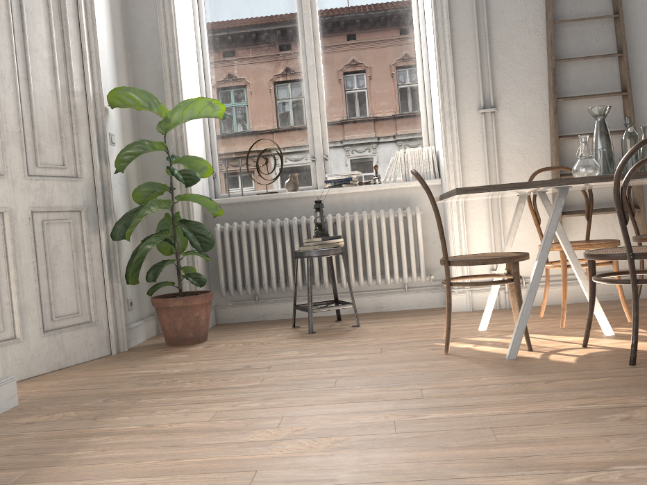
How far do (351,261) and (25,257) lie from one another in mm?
2110

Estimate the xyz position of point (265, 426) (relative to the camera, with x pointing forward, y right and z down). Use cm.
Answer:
(211, -20, 63)

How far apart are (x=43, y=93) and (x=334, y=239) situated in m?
1.93

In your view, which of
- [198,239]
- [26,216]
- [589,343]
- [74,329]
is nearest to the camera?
[589,343]

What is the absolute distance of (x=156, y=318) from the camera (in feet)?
14.5

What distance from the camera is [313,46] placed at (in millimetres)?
4756

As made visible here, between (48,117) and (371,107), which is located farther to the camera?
(371,107)

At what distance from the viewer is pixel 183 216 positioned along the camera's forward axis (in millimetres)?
4401

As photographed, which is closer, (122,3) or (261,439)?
(261,439)

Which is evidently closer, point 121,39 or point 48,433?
point 48,433

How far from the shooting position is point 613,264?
3.38 m

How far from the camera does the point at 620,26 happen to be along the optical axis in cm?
401

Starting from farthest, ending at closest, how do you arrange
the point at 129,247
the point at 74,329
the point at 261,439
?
the point at 129,247
the point at 74,329
the point at 261,439

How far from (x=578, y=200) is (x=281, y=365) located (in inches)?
95.2

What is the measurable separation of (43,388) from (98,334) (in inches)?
27.9

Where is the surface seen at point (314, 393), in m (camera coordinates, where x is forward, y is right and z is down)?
(2.48, -0.04, 0.61)

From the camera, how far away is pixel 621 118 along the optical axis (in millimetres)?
4131

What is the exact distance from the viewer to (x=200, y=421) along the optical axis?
7.30 ft

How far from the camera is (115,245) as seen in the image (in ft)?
12.5

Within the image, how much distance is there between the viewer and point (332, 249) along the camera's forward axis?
3.95m

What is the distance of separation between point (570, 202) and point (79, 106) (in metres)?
3.21

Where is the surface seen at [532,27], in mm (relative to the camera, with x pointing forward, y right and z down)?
(4161, 1412, -1456)

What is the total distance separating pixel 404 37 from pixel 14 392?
3.61 metres
